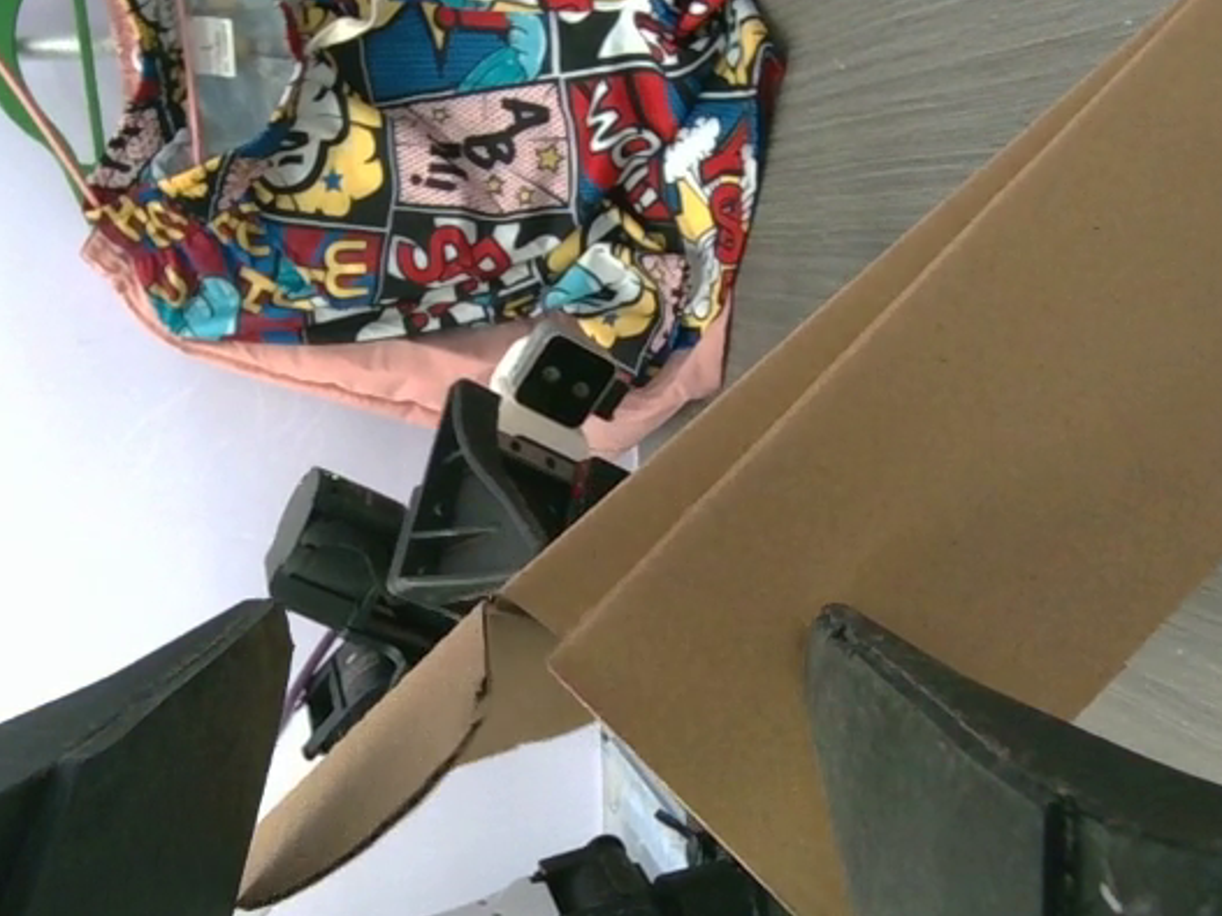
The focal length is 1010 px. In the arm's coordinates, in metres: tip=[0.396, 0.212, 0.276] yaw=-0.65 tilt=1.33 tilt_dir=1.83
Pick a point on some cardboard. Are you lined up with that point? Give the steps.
Cardboard: at (1051, 404)
Going straight down, the gripper lands at: (593, 612)
Offset right in the image ≈ 0.013 m
Offset up in the image ≈ 0.030 m
Image right, in the arm's axes = (cos(yaw), sin(yaw)) = (cos(-0.65), sin(-0.65)) = (0.796, -0.605)
Image up, in the arm's axes = (-sin(yaw), cos(yaw)) = (0.605, 0.796)
Move = offset right × image right + offset up × image up = 0.013 × (0.796, -0.605) + 0.030 × (0.605, 0.796) = (0.028, 0.016) m
Target = tip + move = (0.396, 0.212) + (0.028, 0.016) = (0.424, 0.228) m
Distance to move = √(0.028² + 0.016²) = 0.032 m
Lined up (within 0.02 m)? 0.032 ≥ 0.02, so no
